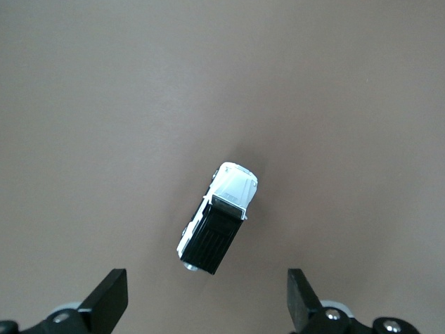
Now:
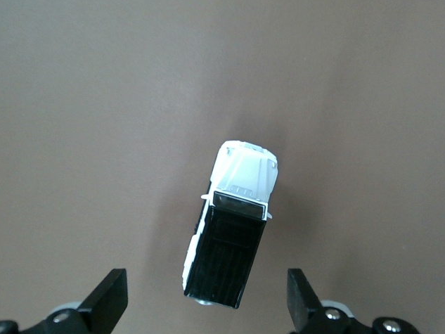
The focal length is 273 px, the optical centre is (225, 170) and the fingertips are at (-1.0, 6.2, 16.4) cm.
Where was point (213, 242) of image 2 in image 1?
[206, 228]
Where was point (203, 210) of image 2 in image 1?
[201, 205]
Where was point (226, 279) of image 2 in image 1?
[210, 253]
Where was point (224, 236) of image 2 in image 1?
[214, 225]
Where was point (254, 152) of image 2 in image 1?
[243, 173]
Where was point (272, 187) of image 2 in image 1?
[251, 198]
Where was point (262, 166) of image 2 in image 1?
[247, 183]
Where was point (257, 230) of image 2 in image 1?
[236, 225]
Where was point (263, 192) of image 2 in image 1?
[245, 201]
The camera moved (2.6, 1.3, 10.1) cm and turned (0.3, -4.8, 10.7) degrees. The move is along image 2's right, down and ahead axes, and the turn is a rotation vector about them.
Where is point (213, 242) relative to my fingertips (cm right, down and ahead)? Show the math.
Match in image 1: (206, 228)
Lens distortion: small
Without the rotation = (206, 228) rotated by (-0.3, 4.8, -10.7) degrees = (240, 230)
Disparity in x = 240 - 213 = 27 px
Pixels from centre = 240 - 225 = 15 px
Depth = (focal length × move right - pixels from centre × move ahead) / disparity = (273 × 2.6 - 15 × 10.1) / 27 = (709.8 - 151.5) / 27 = 558.3 / 27 = 20.7 cm
Right of the camera = (x - centre x) × depth / focal length = (213 - 225) × 20.7 / 273 = -0.9 cm
Down from the camera = (y - centre y) × depth / focal length = (242 - 170) × 20.7 / 273 = 5.5 cm
Offset = (right, down, depth) - fingertips = (-0.9, 5.5, 20.7) - (-1.0, 6.2, 16.4) = (0.1, -0.7, 4.3) cm
Between the fingers? no
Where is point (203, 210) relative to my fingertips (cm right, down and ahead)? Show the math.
Match in image 1: (201, 205)
Lens distortion: small
Without the rotation = (201, 205) rotated by (-0.3, 4.8, -10.7) degrees = (231, 208)
Disparity in x = 231 - 203 = 28 px
Pixels from centre = 231 - 225 = 6 px
Depth = (focal length × move right - pixels from centre × move ahead) / disparity = (273 × 2.6 - 6 × 10.1) / 28 = (709.8 - 60.6) / 28 = 649.2 / 28 = 23.2 cm
Right of the camera = (x - centre x) × depth / focal length = (203 - 225) × 23.2 / 273 = -1.9 cm
Down from the camera = (y - centre y) × depth / focal length = (210 - 170) × 23.2 / 273 = 3.4 cm
Offset = (right, down, depth) - fingertips = (-1.9, 3.4, 23.2) - (-1.0, 6.2, 16.4) = (-0.9, -2.8, 6.8) cm
Between the fingers? no
